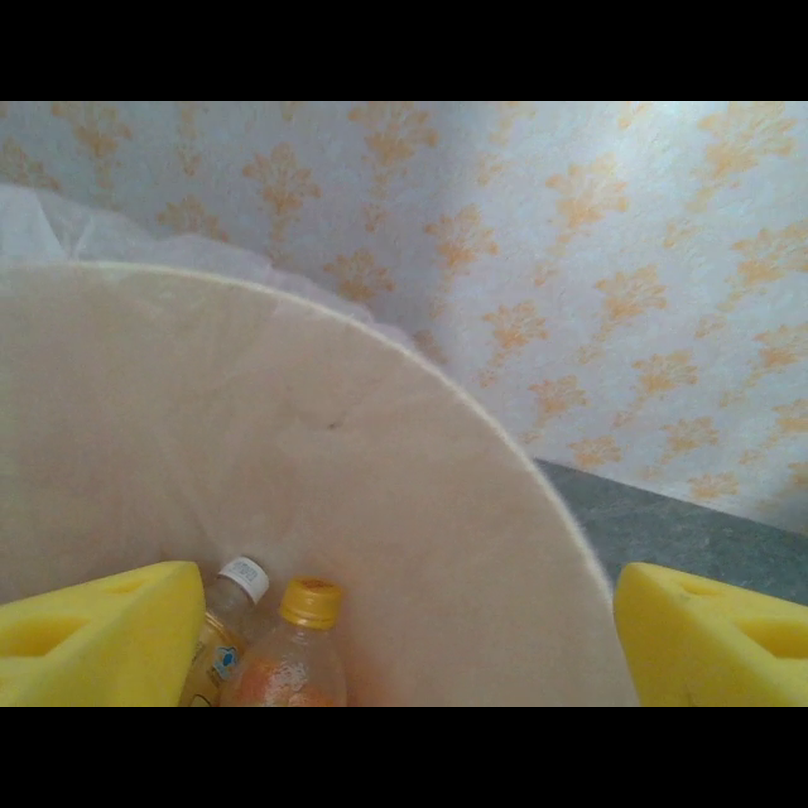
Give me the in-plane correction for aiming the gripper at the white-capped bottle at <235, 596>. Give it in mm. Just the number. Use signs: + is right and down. [-105, 164]
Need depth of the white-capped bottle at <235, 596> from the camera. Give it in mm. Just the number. 297
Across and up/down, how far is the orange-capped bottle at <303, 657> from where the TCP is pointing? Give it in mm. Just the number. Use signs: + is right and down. [-52, 147]
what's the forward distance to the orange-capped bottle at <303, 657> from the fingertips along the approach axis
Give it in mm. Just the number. 93
